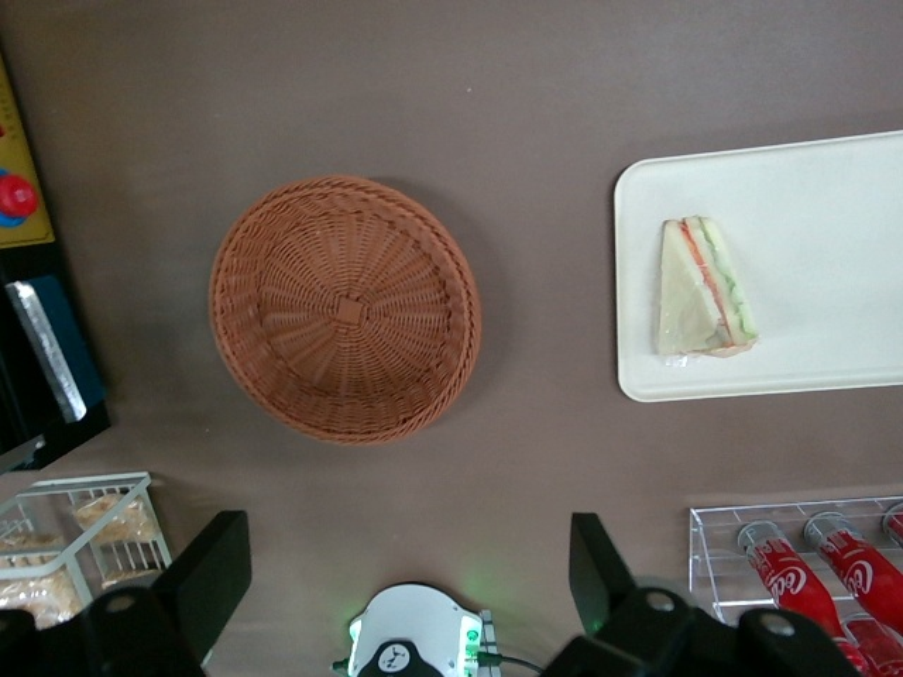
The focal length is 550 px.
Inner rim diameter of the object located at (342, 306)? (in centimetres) around 27.4 centimetres
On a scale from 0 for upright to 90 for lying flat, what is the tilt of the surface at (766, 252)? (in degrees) around 90 deg
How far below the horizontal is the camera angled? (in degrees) around 71 deg
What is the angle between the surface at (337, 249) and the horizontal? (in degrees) around 1 deg
